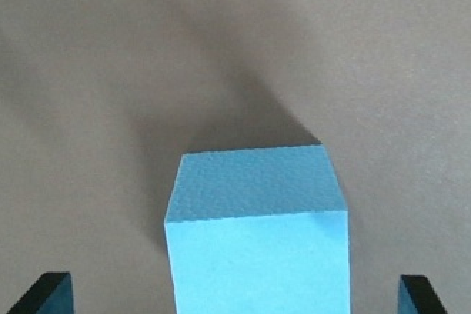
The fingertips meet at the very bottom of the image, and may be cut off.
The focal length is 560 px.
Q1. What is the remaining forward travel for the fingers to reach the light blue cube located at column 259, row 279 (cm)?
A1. 1.9

